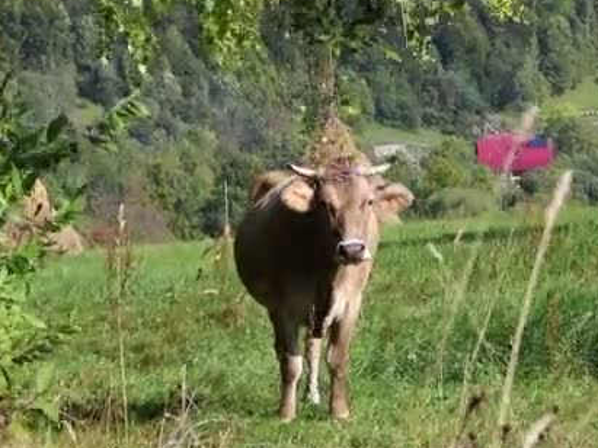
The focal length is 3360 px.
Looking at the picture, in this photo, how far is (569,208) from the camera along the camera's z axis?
4270 centimetres

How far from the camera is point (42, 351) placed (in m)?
11.3

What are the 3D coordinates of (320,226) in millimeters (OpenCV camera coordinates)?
(134, 13, 20672)

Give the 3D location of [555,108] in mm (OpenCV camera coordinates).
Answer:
(1097, -496, 14385)

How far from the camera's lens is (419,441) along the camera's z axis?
16360 millimetres

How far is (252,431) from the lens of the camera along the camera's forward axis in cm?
1799

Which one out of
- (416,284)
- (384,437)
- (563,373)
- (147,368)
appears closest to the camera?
(384,437)

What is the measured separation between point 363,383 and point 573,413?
4991 mm

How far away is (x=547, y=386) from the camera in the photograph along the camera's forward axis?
19965 mm

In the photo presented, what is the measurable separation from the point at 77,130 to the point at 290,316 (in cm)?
994

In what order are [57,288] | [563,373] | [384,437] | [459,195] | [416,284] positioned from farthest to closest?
1. [459,195]
2. [57,288]
3. [416,284]
4. [563,373]
5. [384,437]

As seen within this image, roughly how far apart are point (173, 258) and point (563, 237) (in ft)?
58.4

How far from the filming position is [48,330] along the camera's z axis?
11442 millimetres

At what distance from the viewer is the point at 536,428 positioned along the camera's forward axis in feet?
16.2

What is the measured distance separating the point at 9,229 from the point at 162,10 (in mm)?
5582

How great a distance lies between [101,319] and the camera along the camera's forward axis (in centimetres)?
3087

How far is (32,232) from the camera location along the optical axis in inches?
449

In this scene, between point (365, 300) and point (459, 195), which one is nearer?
point (365, 300)

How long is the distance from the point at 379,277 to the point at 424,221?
2018 cm

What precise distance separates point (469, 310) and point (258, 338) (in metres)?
4.44

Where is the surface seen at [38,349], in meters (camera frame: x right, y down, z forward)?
(-0.87, 0.42, 11.22)

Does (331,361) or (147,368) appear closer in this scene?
(331,361)

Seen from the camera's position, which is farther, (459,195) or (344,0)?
(459,195)
